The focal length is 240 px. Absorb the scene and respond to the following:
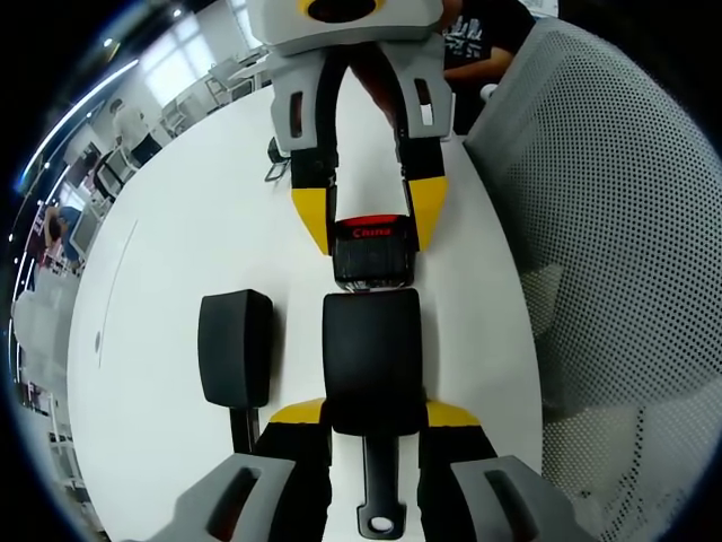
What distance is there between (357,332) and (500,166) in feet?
0.643

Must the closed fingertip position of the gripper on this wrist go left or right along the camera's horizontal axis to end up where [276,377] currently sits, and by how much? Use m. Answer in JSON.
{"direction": "left", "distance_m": 0.064}

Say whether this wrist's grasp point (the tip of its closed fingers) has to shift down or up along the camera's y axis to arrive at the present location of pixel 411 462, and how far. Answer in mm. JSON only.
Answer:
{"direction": "down", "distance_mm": 44}

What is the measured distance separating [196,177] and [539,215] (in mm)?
417

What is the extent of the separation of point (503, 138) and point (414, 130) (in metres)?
0.129

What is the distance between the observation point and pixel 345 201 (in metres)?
0.185

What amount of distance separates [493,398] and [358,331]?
3.56 inches

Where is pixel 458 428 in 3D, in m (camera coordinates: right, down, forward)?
(0.033, 0.053, 0.073)

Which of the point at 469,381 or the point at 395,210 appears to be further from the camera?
the point at 395,210

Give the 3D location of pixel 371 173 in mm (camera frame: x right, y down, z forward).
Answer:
(1, -99, 195)

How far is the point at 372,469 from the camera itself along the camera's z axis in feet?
0.337

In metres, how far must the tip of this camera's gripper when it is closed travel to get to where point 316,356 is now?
0.048

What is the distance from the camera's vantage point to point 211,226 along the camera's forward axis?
20.4cm

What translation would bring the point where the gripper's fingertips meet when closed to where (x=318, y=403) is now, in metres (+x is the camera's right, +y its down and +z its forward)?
(-0.027, -0.006, -0.020)

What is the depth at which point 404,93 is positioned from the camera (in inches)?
3.60

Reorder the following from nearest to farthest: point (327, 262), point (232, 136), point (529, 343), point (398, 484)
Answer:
point (398, 484) → point (529, 343) → point (327, 262) → point (232, 136)

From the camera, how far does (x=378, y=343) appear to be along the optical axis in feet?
0.365

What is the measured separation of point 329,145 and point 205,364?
15.5 centimetres

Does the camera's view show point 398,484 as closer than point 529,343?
Yes

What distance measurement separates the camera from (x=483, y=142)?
7.47 inches

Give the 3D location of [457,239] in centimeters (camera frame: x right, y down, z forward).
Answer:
(6.1, -3.2, 15.9)

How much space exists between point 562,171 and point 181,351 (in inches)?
13.42

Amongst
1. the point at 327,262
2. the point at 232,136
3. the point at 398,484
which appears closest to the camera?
the point at 398,484

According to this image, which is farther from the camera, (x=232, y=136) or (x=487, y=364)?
(x=232, y=136)

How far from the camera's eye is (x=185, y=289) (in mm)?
178

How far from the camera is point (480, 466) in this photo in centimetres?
4.9

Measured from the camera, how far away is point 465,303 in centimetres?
14.1
